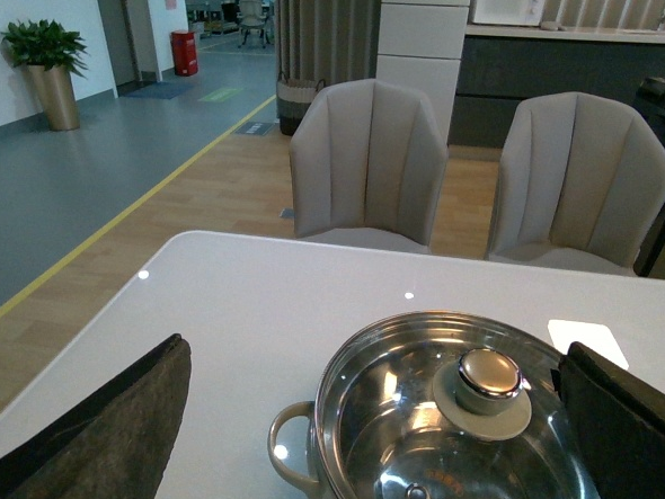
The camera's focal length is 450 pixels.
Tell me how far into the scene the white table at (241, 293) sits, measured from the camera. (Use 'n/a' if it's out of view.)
0.721 m
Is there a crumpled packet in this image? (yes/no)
no
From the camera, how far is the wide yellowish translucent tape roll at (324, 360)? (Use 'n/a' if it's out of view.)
n/a
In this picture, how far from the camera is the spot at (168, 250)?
0.828 m
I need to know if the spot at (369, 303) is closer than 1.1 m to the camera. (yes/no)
yes
